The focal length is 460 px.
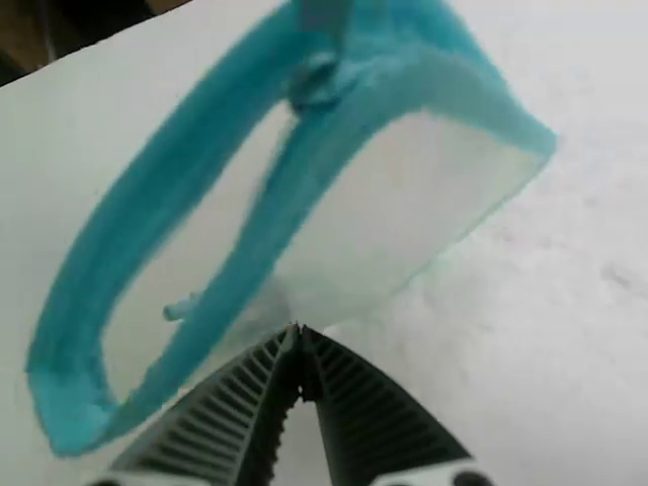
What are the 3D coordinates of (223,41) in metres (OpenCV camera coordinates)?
(-0.066, -0.140, 0.329)

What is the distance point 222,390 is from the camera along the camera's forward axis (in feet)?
0.335

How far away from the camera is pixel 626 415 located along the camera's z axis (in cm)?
23.1

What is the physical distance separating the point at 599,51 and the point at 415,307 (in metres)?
0.195

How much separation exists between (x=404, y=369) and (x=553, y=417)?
0.078 metres

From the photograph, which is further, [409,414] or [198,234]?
[198,234]

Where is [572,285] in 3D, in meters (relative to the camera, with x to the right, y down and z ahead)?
(0.139, 0.025, 0.251)

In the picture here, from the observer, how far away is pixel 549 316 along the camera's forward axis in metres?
0.249

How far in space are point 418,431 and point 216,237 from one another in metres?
0.220

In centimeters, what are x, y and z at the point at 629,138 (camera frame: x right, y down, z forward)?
(18.1, -5.8, 26.7)

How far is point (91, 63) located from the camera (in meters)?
0.342

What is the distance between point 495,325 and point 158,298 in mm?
200

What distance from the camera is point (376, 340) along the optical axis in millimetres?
258

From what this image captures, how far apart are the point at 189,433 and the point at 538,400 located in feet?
0.691

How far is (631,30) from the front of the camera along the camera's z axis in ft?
0.930

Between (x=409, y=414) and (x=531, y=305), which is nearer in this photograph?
(x=409, y=414)

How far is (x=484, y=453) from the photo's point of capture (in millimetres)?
237

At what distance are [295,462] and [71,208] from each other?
0.715ft

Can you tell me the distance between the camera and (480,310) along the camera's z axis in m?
0.255

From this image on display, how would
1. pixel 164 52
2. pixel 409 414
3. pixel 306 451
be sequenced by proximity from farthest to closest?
pixel 164 52, pixel 306 451, pixel 409 414

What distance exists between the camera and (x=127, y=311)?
290 mm

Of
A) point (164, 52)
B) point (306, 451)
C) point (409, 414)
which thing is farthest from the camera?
point (164, 52)
